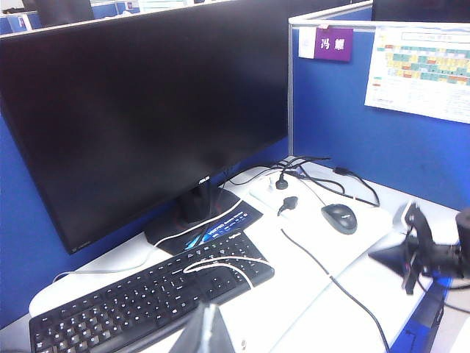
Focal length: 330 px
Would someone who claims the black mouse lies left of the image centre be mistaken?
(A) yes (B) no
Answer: (A)
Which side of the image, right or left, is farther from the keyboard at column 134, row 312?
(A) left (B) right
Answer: (B)
